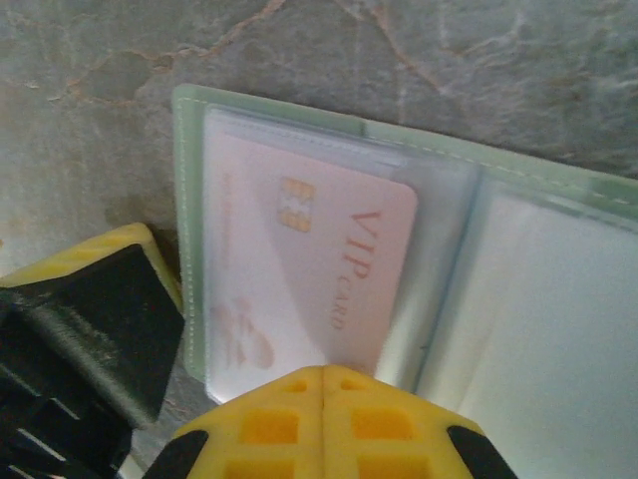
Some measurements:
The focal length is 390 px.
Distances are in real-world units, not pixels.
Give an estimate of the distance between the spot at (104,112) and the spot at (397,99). Approximately 12.4 cm
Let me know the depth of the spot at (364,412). Approximately 7.1 cm
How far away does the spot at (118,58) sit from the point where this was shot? Approximately 13.6 cm
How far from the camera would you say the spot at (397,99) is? Approximately 8.1 cm
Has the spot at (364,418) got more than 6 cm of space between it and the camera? Yes
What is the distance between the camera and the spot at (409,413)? Approximately 6.9 cm
